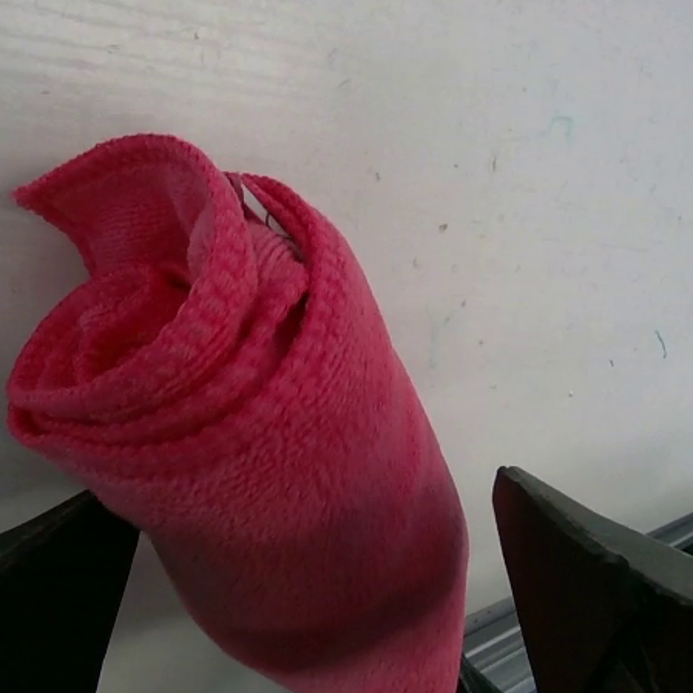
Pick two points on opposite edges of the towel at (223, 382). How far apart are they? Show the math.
Actual span: about 14.3 cm
Endpoints: (30, 184), (462, 627)
Apparent span = sqrt((462 - 30)^2 + (627 - 184)^2) = 619 px
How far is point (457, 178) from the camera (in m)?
0.199
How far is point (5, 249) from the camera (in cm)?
13.2
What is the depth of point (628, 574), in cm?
8.1
